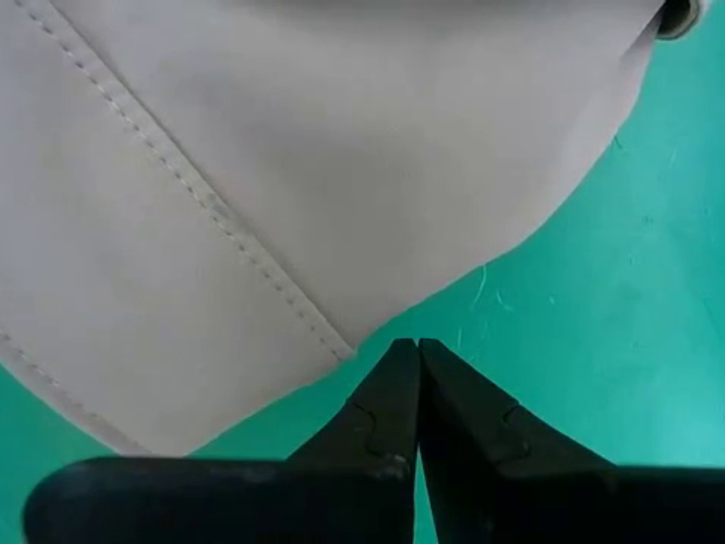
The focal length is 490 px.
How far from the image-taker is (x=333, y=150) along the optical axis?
0.486 ft

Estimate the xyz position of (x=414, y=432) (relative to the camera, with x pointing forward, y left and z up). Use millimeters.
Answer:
(68, -7, -22)

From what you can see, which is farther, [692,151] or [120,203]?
[692,151]

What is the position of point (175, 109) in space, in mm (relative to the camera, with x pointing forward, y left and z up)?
(138, 53, 46)

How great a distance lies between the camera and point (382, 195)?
15.5 centimetres

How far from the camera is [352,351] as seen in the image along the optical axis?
6.38 inches

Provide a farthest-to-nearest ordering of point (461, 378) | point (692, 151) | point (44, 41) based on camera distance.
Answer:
1. point (692, 151)
2. point (44, 41)
3. point (461, 378)

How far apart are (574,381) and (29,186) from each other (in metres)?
0.194

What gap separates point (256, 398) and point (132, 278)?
0.172ft

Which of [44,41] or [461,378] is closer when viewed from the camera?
[461,378]

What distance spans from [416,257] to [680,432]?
140mm

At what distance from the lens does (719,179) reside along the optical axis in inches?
7.87

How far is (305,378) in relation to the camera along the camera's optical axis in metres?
0.158

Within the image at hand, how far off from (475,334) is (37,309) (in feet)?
0.458

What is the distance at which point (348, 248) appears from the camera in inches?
6.15

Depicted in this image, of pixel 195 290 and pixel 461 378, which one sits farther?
pixel 195 290

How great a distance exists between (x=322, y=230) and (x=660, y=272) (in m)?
0.138

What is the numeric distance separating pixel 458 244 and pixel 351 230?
0.038 metres

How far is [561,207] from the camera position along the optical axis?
0.601 feet

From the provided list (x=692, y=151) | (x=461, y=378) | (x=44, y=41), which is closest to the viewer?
(x=461, y=378)

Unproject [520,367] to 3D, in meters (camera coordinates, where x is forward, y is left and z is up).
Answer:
(0.182, -0.059, -0.036)

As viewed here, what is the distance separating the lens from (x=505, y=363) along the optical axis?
181mm

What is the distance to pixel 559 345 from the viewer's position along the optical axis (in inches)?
7.32
